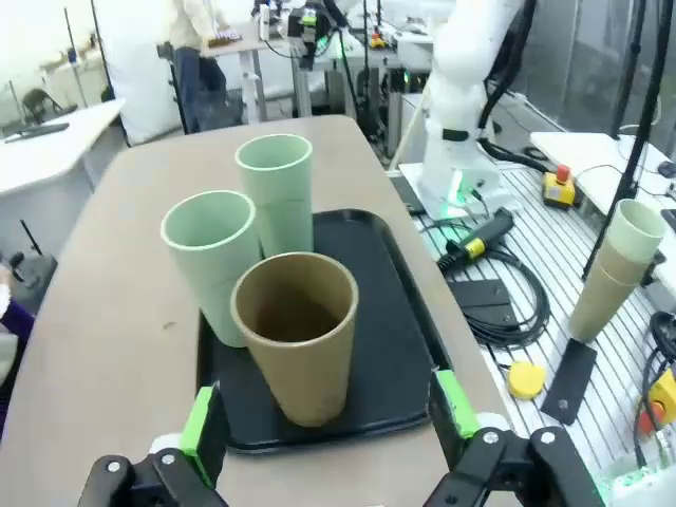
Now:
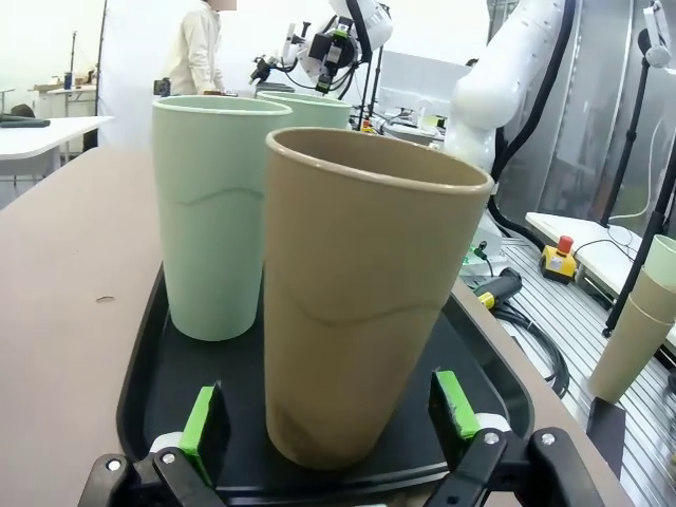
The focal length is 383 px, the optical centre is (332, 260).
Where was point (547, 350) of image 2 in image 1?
[533, 288]
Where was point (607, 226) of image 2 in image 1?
[618, 137]
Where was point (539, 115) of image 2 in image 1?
[519, 64]
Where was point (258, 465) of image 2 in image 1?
[276, 431]
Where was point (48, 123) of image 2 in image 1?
[66, 125]
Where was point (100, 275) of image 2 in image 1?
[160, 307]
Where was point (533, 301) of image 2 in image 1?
[529, 234]
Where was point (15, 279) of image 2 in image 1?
[100, 324]
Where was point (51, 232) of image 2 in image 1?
[111, 272]
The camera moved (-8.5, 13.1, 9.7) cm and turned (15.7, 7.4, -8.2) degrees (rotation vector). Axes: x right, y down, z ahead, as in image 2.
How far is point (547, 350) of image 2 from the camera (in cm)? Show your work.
Same point in image 1: (533, 288)
Lens distortion: too large to triangulate
Estimated depth ~ 55.0 cm
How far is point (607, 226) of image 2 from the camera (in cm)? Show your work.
Same point in image 1: (618, 137)
Lens distortion: too large to triangulate
Estimated depth ~ 106.9 cm
